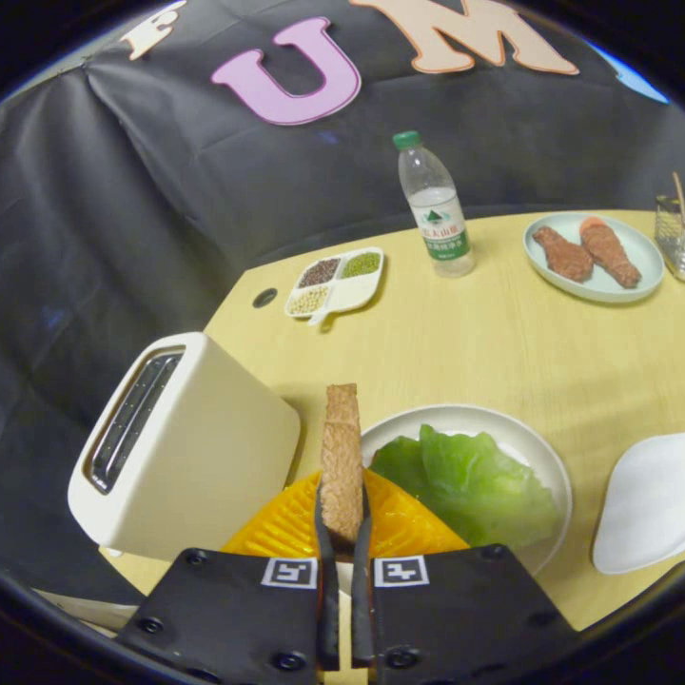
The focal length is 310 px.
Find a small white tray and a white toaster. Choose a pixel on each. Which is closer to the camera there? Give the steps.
Small white tray: pixel (349, 291), depth ≈ 44.2 cm
White toaster: pixel (184, 462), depth ≈ 18.4 cm
Comparison: 18.4 < 44.2
Closer: white toaster
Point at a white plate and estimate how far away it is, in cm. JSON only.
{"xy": [598, 288], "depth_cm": 27.7}
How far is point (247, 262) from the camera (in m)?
0.76
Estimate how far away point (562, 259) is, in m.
0.31
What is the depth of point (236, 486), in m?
0.22
